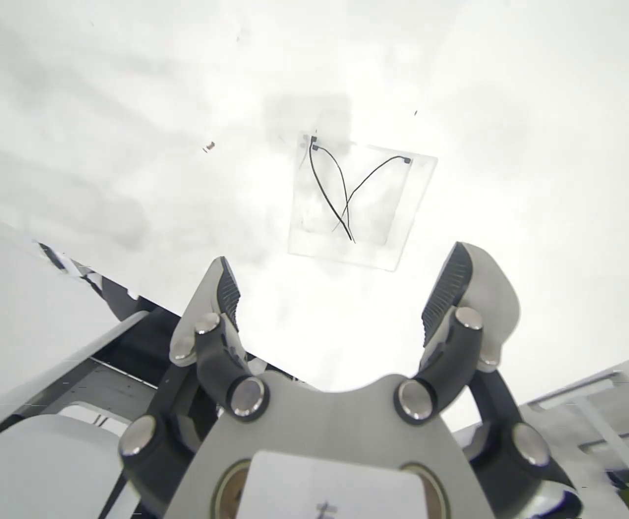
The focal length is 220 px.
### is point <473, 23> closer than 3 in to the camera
no

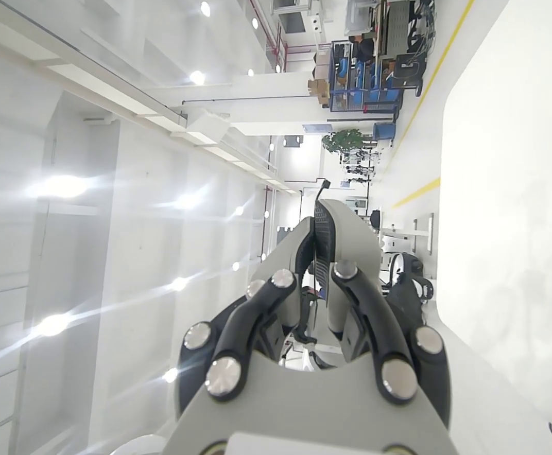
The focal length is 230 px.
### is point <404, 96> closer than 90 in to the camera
no

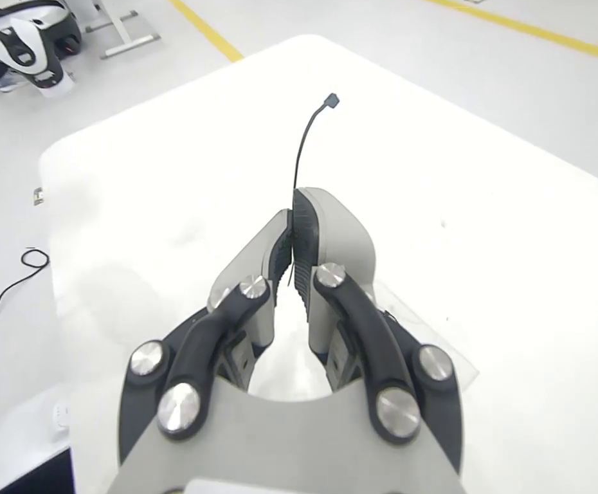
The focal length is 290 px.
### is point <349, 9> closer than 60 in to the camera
no

